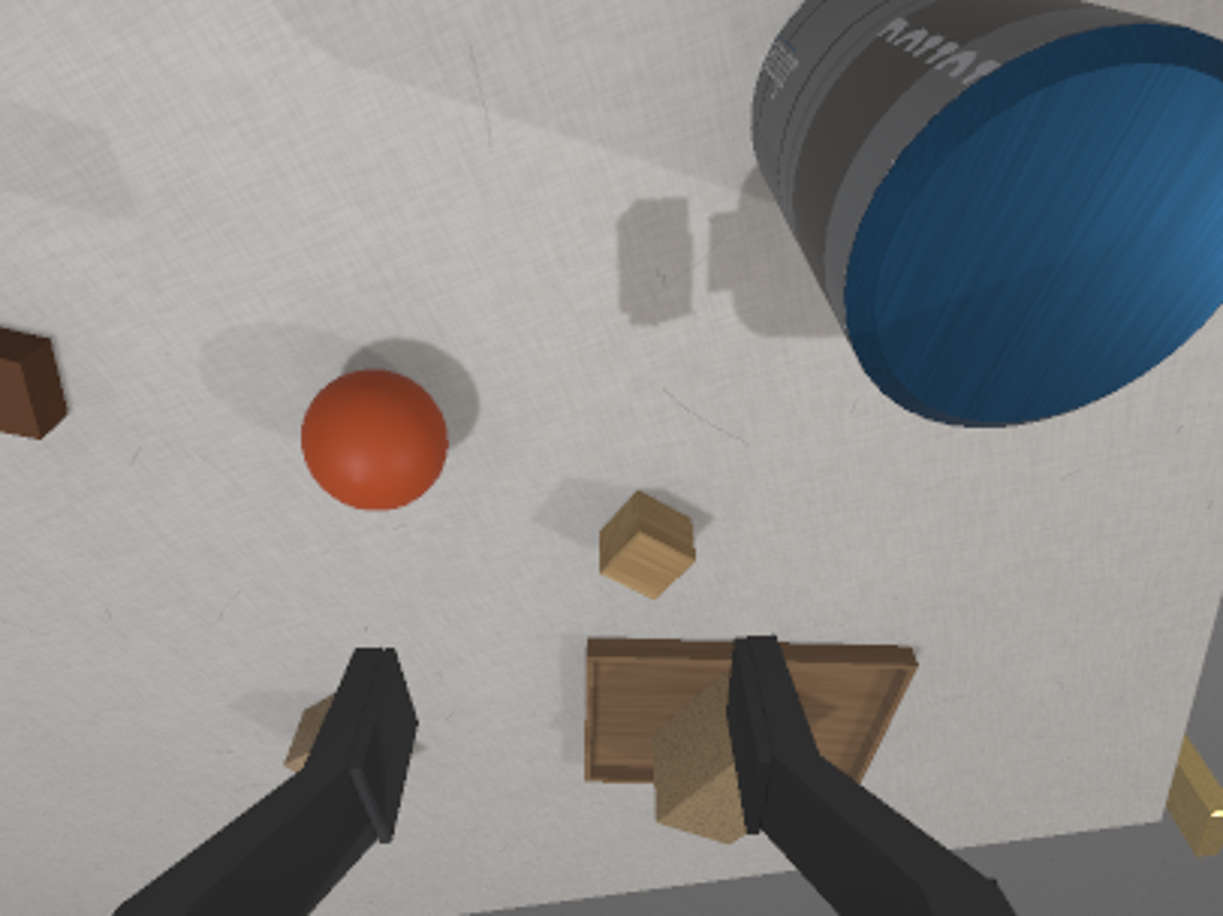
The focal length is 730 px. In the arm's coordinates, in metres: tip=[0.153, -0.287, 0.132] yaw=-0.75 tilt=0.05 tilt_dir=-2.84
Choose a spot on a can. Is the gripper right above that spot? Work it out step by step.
Can: pixel (1010, 185)
Spot straight below the gripper: (588, 325)
Offset right in the image ≈ 0.070 m
Offset up in the image ≈ 0.080 m
Image right, in the arm's axes = (cos(yaw), sin(yaw)) = (cos(-0.75), sin(-0.75)) = (0.732, -0.682)
Image up, in the arm's axes = (-sin(yaw), cos(yaw)) = (0.682, 0.732)
Move = offset right × image right + offset up × image up = 0.070 × (0.732, -0.682) + 0.080 × (0.682, 0.732) = (0.106, 0.011) m
Goal = tip + move = (0.153, -0.287) + (0.106, 0.011) = (0.259, -0.276) m
Distance to move = √(0.106² + 0.011²) = 0.107 m
Lined up (within 0.02 m)? 0.107 ≥ 0.02, so no
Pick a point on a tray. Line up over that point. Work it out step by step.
Tray: pixel (676, 685)
Spot straight below the gripper: (588, 325)
Offset right in the image ≈ 0.036 m
Offset up in the image ≈ -0.204 m
Image right, in the arm's axes = (cos(yaw), sin(yaw)) = (cos(-0.75), sin(-0.75)) = (0.732, -0.682)
Image up, in the arm's axes = (-sin(yaw), cos(yaw)) = (0.682, 0.732)
Move = offset right × image right + offset up × image up = 0.036 × (0.732, -0.682) + (-0.204) × (0.682, 0.732) = (-0.113, -0.174) m
Goal = tip + move = (0.153, -0.287) + (-0.113, -0.174) = (0.040, -0.461) m
Distance to move = √((-0.113)² + (-0.174)²) = 0.207 m
Lined up to begin with (within 0.02 m)? 0.207 ≥ 0.02, so no
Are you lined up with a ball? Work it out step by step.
Ball: pixel (375, 441)
Spot straight below the gripper: (588, 325)
Offset right in the image ≈ -0.069 m
Offset up in the image ≈ -0.017 m
Image right, in the arm's axes = (cos(yaw), sin(yaw)) = (cos(-0.75), sin(-0.75)) = (0.732, -0.682)
Image up, in the arm's axes = (-sin(yaw), cos(yaw)) = (0.682, 0.732)
Move = offset right × image right + offset up × image up = -0.069 × (0.732, -0.682) + (-0.017) × (0.682, 0.732) = (-0.062, 0.035) m
Goal = tip + move = (0.153, -0.287) + (-0.062, 0.035) = (0.091, -0.252) m
Distance to move = √((-0.062)² + 0.035²) = 0.071 m
Lined up (within 0.02 m)? 0.071 ≥ 0.02, so no
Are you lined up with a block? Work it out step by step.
Block: pixel (646, 546)
Spot straight below the gripper: (588, 325)
Offset right in the image ≈ 0.019 m
Offset up in the image ≈ -0.081 m
Image right, in the arm's axes = (cos(yaw), sin(yaw)) = (cos(-0.75), sin(-0.75)) = (0.732, -0.682)
Image up, in the arm's axes = (-sin(yaw), cos(yaw)) = (0.682, 0.732)
Move = offset right × image right + offset up × image up = 0.019 × (0.732, -0.682) + (-0.081) × (0.682, 0.732) = (-0.041, -0.072) m
Goal = tip + move = (0.153, -0.287) + (-0.041, -0.072) = (0.112, -0.359) m
Distance to move = √((-0.041)² + (-0.072)²) = 0.083 m
Lined up (within 0.02 m)? 0.083 ≥ 0.02, so no
